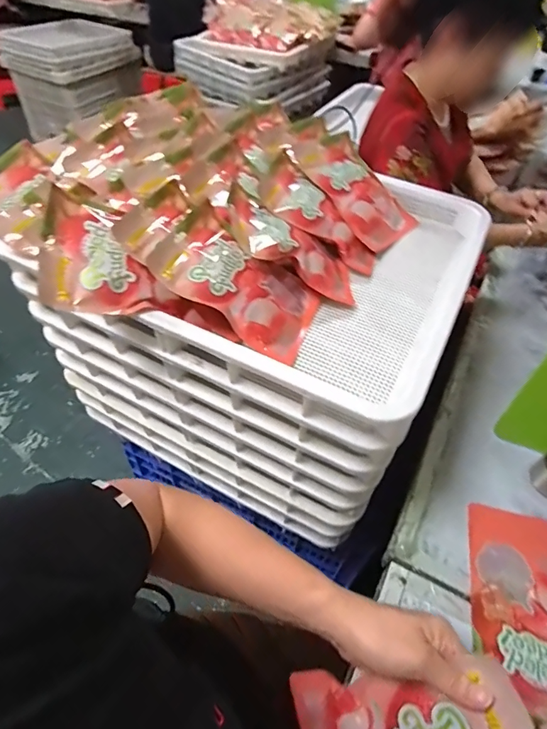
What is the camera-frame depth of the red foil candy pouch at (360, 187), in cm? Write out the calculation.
Edge pixels: (298, 140), (386, 250)
Actual size across the view: about 23.4 cm
Size in the image = sqrt((386 - 298)^2 + (250 - 140)^2) = 141 px
Focal length: about 430 px
Depth = focal length * actual size / size in the image = 430 * 23.4 / 141 = 71.4 cm
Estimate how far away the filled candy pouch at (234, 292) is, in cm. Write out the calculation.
Edge pixels: (156, 245), (298, 352)
Actual size across the view: about 23.0 cm
Size in the image = sqrt((298 - 156)^2 + (352 - 245)^2) = 178 px
Depth = focal length * actual size / size in the image = 430 * 23.0 / 178 = 55.6 cm
